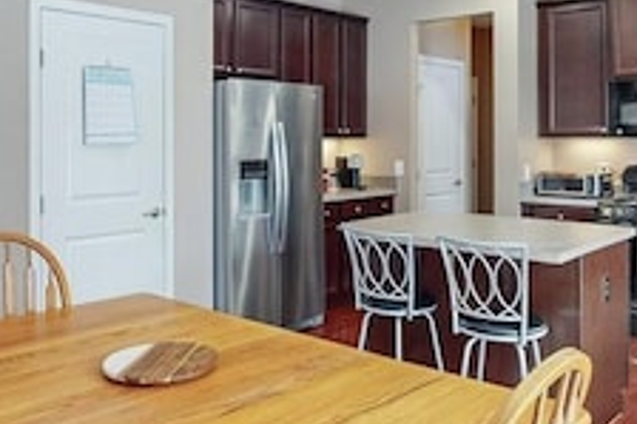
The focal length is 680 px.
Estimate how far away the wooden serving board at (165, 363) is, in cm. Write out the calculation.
Edge pixels: (100, 370), (217, 358)
Actual span ≈ 26.9 cm
Span in pixels = sqrt((217 - 100)^2 + (370 - 358)^2) = 118 px
Depth = focal length * actual span / span in pixels = 680 * 26.9 / 118 = 155.0 cm
